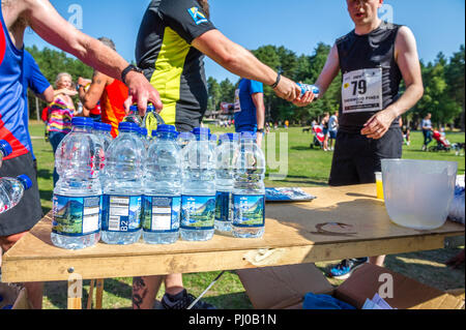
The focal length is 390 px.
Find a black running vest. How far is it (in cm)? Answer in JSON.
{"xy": [370, 59], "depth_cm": 175.6}
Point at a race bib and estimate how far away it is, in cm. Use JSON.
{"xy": [362, 91], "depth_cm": 177.5}
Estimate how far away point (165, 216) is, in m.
0.88
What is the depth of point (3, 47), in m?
1.16
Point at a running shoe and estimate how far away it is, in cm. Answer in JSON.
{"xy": [183, 302], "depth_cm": 144.9}
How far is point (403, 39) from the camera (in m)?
1.67
